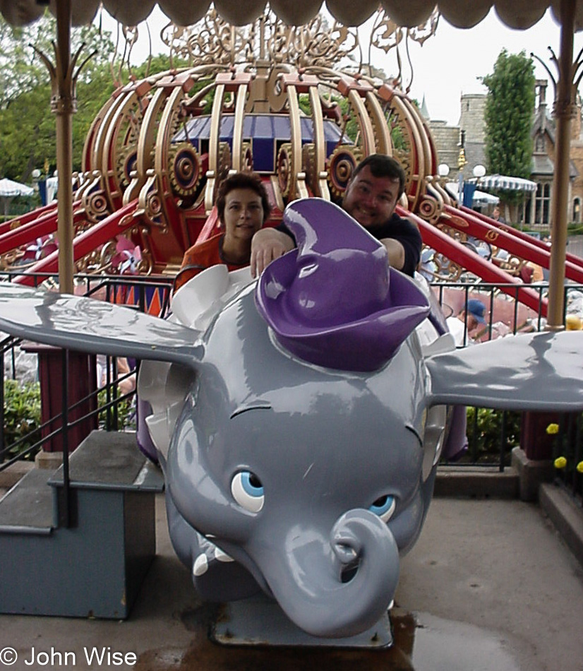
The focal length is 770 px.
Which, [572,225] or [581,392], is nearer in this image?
[581,392]

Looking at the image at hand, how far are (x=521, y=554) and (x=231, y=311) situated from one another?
222 centimetres

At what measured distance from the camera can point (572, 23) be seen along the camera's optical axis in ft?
11.8

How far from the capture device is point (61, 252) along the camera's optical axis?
3512 mm

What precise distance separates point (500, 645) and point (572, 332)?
4.06 feet

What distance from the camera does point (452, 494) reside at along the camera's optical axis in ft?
14.1

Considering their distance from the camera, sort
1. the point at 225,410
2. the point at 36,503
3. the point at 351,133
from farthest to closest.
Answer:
the point at 351,133
the point at 36,503
the point at 225,410

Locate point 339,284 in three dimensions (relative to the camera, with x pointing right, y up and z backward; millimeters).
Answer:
(119, 126, -1918)

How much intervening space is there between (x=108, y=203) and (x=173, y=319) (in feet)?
24.4

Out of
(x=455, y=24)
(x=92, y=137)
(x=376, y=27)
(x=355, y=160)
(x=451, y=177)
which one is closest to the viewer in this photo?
(x=455, y=24)

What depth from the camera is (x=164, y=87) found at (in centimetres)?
917

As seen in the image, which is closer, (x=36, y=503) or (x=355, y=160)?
(x=36, y=503)

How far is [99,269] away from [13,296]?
5.97m

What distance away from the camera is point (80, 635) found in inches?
113

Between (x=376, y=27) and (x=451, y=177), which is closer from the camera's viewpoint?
(x=376, y=27)

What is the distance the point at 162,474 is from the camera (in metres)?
2.97

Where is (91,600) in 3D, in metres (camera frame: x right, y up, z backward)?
(-0.78, -1.03, -2.98)

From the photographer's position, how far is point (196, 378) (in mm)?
2172

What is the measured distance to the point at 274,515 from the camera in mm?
1898

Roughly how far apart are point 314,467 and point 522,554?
7.11ft

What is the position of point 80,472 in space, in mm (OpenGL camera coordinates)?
(-836, -544, -3041)

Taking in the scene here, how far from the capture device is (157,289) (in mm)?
7062

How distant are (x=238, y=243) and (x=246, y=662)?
154 centimetres
